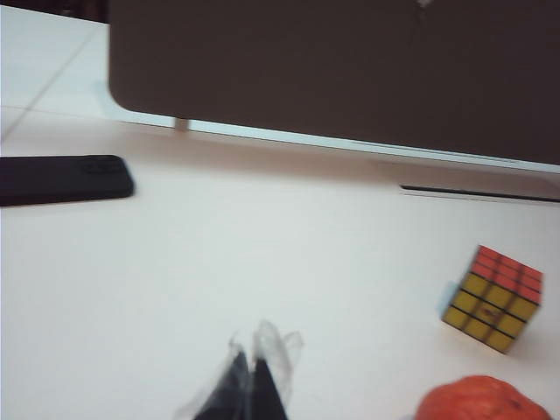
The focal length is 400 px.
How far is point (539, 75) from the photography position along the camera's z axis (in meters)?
0.675

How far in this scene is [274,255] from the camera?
14.96 inches

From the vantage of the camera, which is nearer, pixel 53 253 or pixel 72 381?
pixel 72 381

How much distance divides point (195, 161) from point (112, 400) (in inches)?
13.16

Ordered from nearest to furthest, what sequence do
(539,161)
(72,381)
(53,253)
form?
(72,381), (53,253), (539,161)

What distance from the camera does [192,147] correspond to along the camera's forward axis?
549 mm

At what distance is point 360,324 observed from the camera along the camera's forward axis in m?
0.326

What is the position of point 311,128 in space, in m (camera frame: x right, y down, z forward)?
(0.038, -0.132, 0.631)

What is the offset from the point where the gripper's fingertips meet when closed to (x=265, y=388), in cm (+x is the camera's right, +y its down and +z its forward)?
(0.5, -0.1, -1.2)

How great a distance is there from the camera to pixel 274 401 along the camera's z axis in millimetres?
79

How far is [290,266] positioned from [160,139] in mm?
291

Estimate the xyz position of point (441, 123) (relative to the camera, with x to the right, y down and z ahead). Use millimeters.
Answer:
(265, -150, 686)

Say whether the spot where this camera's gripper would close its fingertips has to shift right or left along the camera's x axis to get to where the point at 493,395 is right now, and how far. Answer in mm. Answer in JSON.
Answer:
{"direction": "right", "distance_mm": 115}

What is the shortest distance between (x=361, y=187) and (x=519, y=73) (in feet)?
1.177

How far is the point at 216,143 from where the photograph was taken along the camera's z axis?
22.82 inches

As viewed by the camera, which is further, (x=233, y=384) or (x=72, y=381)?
(x=72, y=381)

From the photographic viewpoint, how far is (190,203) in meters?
0.426

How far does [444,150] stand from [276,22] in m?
0.383

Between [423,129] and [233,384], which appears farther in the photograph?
[423,129]

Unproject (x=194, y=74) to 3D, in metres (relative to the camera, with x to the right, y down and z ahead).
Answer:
(-0.126, -0.185, 0.541)

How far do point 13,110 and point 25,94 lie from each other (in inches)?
2.62

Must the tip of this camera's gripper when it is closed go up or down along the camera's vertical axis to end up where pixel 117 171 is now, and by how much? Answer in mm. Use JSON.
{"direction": "up", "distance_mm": 80}

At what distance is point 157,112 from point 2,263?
1.039 ft

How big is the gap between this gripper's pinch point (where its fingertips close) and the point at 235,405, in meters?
0.016

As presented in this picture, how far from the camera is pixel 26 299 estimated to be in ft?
0.902

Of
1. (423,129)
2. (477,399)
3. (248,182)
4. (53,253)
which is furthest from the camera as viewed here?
(423,129)

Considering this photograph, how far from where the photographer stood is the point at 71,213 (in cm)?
36.7
